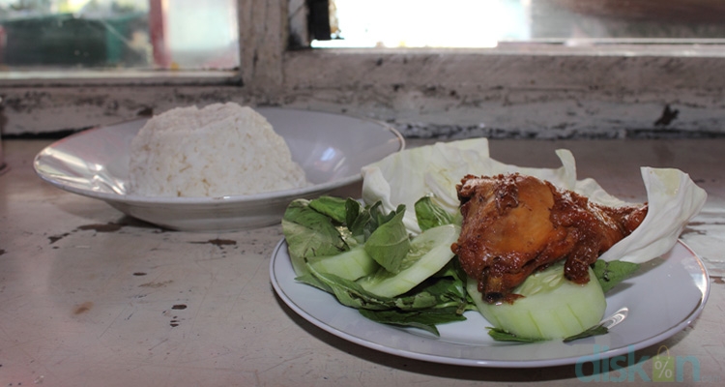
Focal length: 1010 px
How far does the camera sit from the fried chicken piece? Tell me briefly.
About 50.0 cm from the camera.
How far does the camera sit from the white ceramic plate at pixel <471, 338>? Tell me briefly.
About 51.0 cm from the camera.
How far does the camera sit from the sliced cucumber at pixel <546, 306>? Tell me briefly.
About 49.4 cm from the camera.
